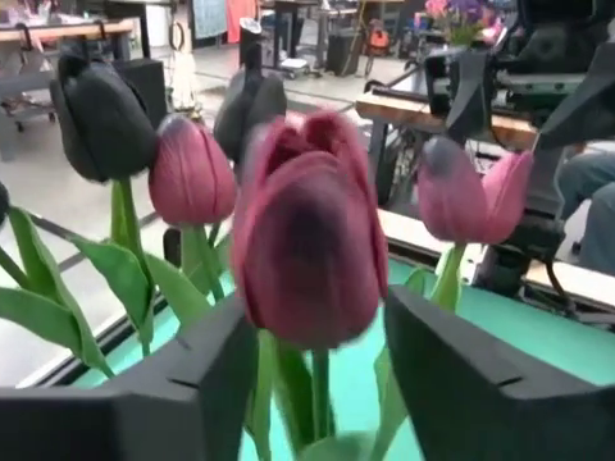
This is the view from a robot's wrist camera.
Query: What's the depth of the spot at (213,97) in this frame, in centimetres?
Result: Around 451.5 cm
Query: camera distance: the spot at (313,45) less than the spot at (602,124)?
Result: No
Query: Need depth of the crimson tulip @ (309,243) from the camera. In centimetres, please.
Result: Around 8.7 cm
Query: Guess how far the spot at (470,92) is from the lens. In centimetres, please.
Result: Around 27.5 cm
Query: How far does the spot at (269,88) lie from the point of view of this shot, in centimetres?
Result: Around 19.8 cm
Query: What's the distance to the spot at (606,32) from the camera position, in centimetres?
Result: Around 26.3 cm
Query: What is the distance between the camera and the spot at (83,232), in centimetres?
Result: Around 221.0 cm
